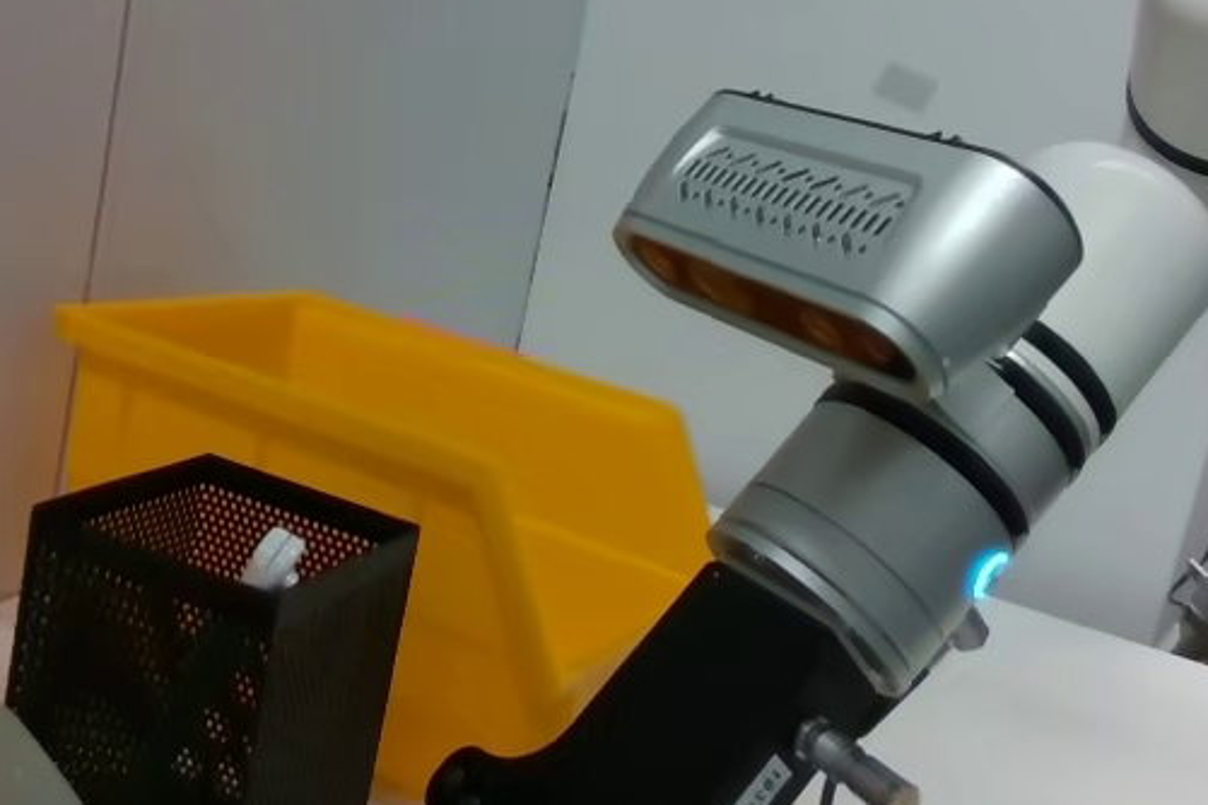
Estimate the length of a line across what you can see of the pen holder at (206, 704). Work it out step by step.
Physical span ~ 9.5 cm
Edge pixels: (15, 653), (381, 714)
Span in pixels = sqrt((381 - 15)**2 + (714 - 653)**2) = 371 px
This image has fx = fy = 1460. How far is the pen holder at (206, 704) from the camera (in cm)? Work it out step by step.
Distance = focal length * physical span / span in pixels = 1460 * 9.5 / 371 = 37.4 cm
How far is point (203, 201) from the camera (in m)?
0.60
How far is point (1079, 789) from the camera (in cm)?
58.4
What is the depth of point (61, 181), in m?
0.53
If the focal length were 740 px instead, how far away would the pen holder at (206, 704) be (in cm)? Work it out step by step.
Distance = focal length * physical span / span in pixels = 740 * 9.5 / 371 = 18.9 cm
